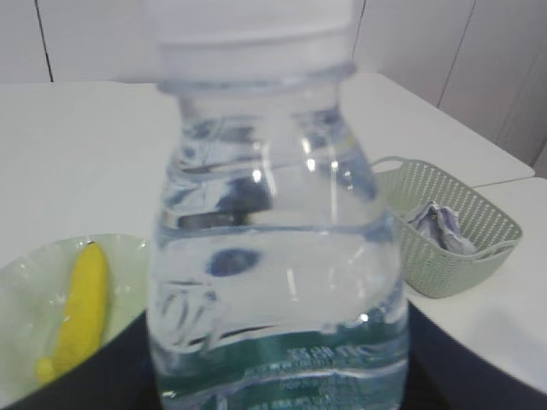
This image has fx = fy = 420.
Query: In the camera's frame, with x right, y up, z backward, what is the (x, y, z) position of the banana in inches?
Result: [-7.2, -5.4, -15.6]
